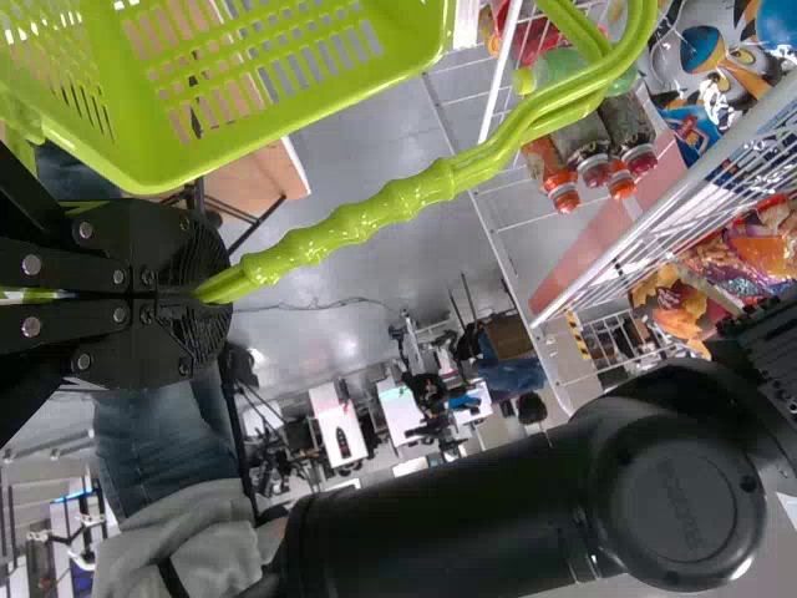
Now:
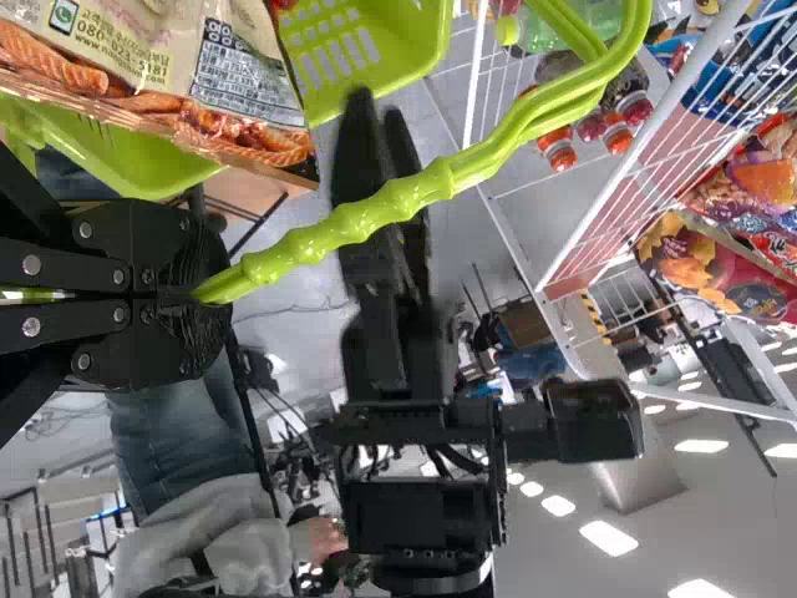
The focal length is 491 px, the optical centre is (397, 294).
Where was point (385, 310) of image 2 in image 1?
moved
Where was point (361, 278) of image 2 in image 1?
moved
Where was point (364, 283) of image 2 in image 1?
moved
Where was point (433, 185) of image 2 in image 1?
moved
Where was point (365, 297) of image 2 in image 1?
moved
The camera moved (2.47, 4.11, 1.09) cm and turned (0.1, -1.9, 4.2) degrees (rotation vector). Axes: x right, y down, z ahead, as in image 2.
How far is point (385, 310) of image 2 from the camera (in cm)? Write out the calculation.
In image 1: it moved, so can't triangulate
Depth by eye ≈ 22.2 cm
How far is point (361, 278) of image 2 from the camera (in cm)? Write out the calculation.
In image 1: it moved, so can't triangulate
Depth by eye ≈ 21.7 cm
